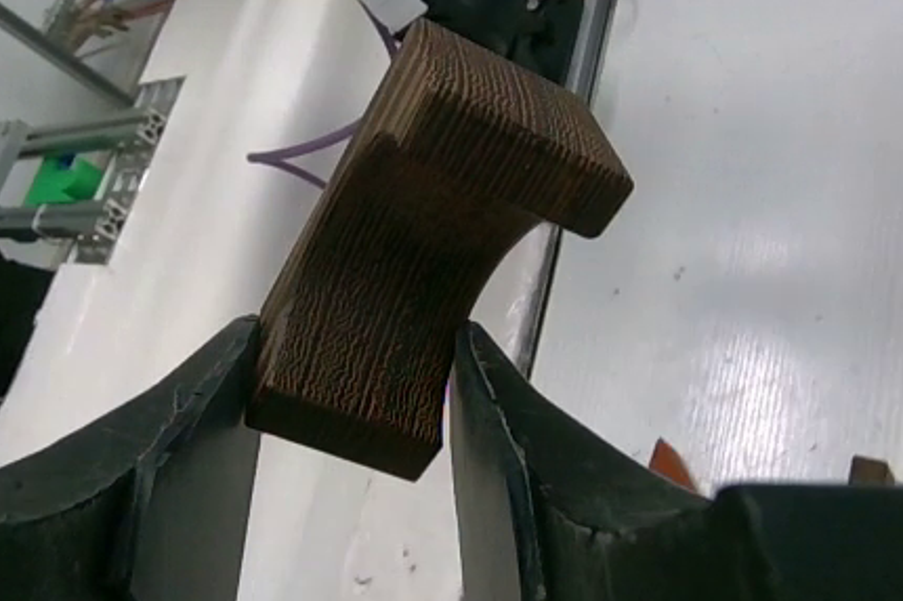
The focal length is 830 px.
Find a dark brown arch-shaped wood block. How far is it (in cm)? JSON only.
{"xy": [469, 152], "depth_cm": 10.9}
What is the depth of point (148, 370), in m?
0.76
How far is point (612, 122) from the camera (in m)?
0.59
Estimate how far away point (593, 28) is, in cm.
62.9
